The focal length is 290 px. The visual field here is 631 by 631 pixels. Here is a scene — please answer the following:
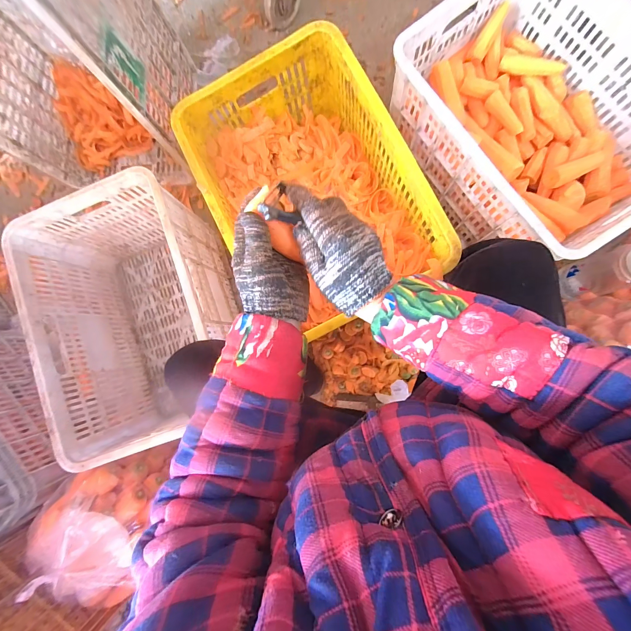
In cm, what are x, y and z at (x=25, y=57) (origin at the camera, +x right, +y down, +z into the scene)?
(-74.4, -66.3, 75.5)

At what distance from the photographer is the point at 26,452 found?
66.5 cm

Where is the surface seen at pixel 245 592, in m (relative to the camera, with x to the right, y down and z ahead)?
(-0.044, 0.174, 0.184)

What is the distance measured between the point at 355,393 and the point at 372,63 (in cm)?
92.7

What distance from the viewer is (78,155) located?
0.92m

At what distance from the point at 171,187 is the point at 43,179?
1.515 ft

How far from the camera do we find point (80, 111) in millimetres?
863

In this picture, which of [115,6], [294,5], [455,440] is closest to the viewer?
[455,440]

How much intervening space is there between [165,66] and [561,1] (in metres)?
0.85

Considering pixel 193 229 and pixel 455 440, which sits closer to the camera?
pixel 455 440

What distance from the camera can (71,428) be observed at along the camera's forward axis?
599 millimetres

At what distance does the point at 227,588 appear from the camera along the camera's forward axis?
0.613ft

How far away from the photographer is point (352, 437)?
0.25 metres

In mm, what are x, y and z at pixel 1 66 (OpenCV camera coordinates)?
(-755, -599, 707)

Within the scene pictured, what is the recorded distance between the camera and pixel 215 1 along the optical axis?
36.00 inches

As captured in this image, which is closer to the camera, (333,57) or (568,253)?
(568,253)

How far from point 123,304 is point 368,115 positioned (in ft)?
2.66

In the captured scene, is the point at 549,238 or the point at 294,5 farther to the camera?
the point at 294,5

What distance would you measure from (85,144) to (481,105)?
108.6 cm

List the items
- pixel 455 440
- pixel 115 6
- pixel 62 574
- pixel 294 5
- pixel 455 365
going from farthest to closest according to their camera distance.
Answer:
pixel 294 5 → pixel 115 6 → pixel 62 574 → pixel 455 365 → pixel 455 440

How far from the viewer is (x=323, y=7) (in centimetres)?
87.7

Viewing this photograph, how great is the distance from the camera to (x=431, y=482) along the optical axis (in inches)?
7.54

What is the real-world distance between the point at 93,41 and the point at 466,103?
0.73 metres
